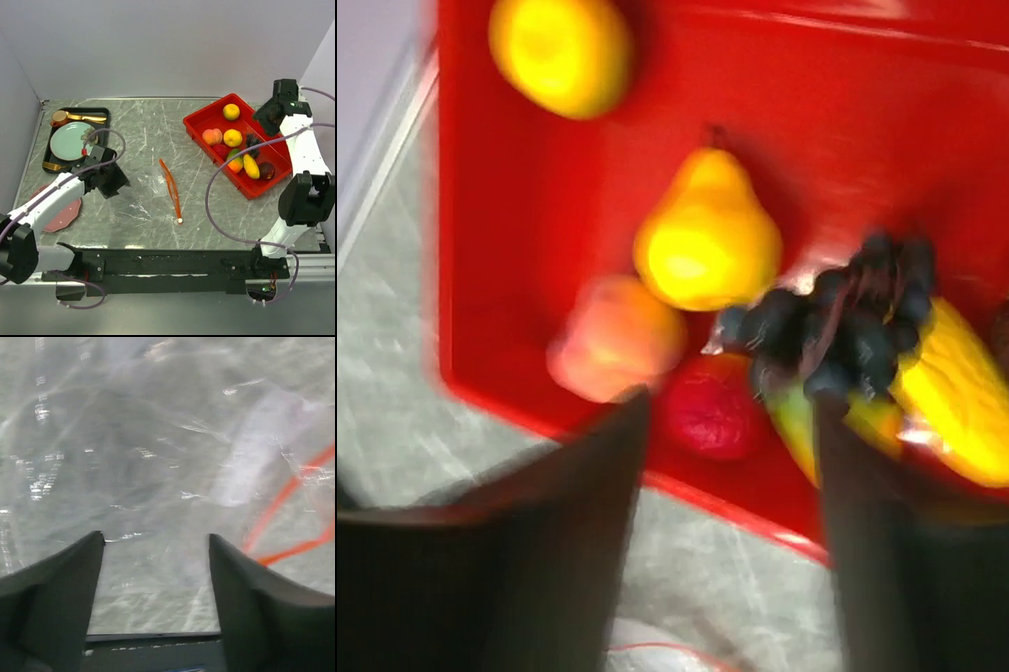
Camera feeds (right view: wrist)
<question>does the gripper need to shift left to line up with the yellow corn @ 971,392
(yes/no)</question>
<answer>no</answer>
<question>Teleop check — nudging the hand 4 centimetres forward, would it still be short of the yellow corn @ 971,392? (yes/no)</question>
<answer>yes</answer>
